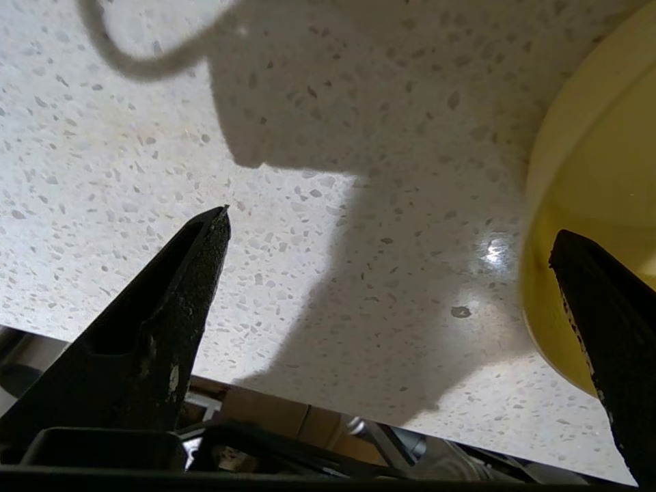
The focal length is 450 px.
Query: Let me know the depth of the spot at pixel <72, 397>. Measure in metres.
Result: The distance between the lens and the spot at pixel <72, 397> is 0.074 metres.
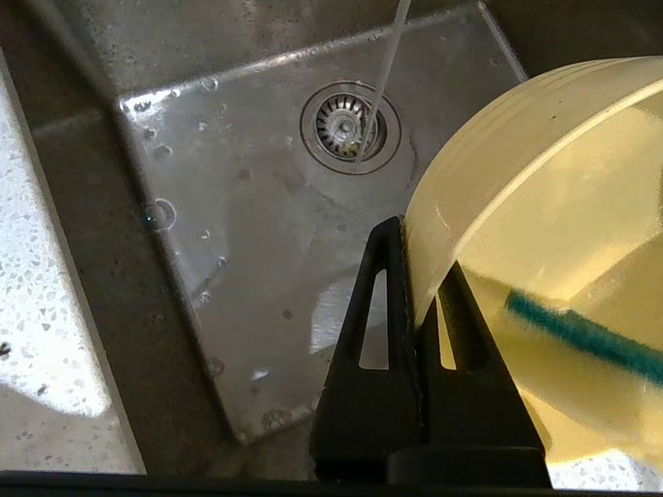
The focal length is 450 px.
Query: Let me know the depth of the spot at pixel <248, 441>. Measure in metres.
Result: The distance between the lens and the spot at pixel <248, 441> is 0.430 metres.
